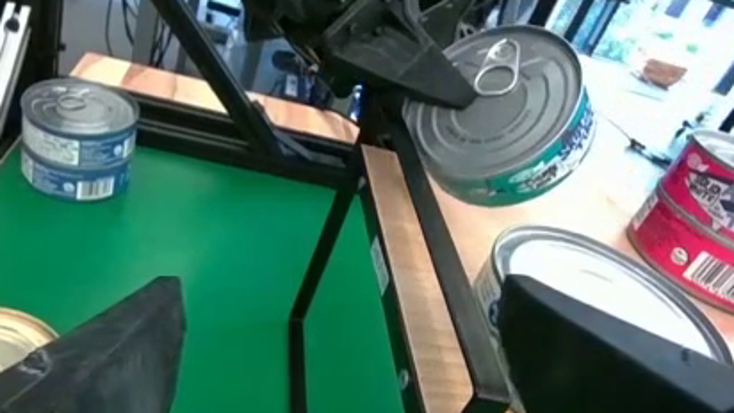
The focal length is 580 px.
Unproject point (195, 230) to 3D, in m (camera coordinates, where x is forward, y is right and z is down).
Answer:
(0.452, -0.138, 0.019)

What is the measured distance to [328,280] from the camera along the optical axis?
0.458 m

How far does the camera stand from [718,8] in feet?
13.461

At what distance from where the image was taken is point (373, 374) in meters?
0.392

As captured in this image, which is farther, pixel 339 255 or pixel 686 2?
pixel 686 2

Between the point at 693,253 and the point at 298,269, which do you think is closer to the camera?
the point at 693,253

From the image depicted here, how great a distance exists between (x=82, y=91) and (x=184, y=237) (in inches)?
5.64

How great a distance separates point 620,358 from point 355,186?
25.3 centimetres

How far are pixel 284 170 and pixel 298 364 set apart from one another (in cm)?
23.5

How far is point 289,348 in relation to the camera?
15.14 inches

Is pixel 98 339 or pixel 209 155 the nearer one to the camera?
pixel 98 339

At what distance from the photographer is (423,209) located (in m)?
0.227

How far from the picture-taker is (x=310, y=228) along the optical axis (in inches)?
20.05

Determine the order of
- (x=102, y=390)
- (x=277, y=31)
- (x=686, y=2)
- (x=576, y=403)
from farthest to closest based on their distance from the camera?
(x=686, y=2), (x=277, y=31), (x=576, y=403), (x=102, y=390)

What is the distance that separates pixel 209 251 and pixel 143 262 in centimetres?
5.3

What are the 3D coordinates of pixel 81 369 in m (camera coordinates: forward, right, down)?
(0.065, -0.034, 0.019)

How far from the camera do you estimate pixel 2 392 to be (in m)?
0.059

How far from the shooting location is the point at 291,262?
0.462 meters

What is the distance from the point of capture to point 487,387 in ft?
0.517

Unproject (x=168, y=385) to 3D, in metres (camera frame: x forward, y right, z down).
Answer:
(0.093, -0.033, 0.030)

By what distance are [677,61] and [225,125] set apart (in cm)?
442.0

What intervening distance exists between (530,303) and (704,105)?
178.72 inches

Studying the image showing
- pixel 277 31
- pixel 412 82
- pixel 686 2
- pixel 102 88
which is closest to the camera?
pixel 412 82
